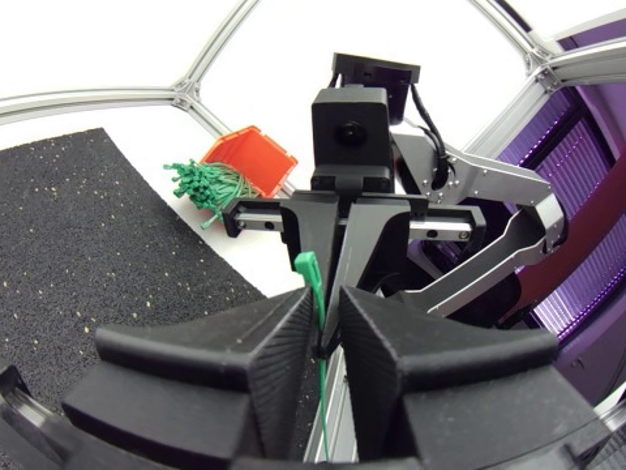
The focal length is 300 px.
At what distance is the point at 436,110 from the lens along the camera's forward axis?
2.120 feet

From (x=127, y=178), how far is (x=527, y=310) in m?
2.115

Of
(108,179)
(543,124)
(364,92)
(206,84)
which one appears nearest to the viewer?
(364,92)

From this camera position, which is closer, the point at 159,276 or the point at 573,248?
the point at 159,276

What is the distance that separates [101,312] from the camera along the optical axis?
0.257 m

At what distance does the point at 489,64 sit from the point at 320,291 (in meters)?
0.776

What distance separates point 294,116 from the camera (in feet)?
2.408

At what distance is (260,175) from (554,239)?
1.993 ft

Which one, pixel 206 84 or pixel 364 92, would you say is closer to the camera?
pixel 364 92

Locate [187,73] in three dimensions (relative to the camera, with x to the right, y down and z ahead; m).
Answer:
(-0.372, -0.458, 0.710)

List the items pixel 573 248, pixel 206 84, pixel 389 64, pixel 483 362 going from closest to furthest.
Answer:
pixel 483 362 → pixel 389 64 → pixel 206 84 → pixel 573 248

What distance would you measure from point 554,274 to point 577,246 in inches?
11.00

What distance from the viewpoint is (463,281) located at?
370mm

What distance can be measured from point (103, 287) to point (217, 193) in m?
0.221

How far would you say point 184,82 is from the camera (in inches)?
27.99

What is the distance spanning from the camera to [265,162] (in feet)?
2.183

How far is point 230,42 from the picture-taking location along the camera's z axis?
68.2cm

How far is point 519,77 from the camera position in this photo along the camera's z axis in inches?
21.62

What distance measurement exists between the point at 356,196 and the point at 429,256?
1.448 metres

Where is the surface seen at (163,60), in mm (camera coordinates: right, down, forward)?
(-390, -435, 590)

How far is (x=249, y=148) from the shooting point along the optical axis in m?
0.655

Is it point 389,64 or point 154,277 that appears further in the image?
point 154,277

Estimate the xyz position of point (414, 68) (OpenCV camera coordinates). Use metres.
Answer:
(0.074, -0.122, 0.184)
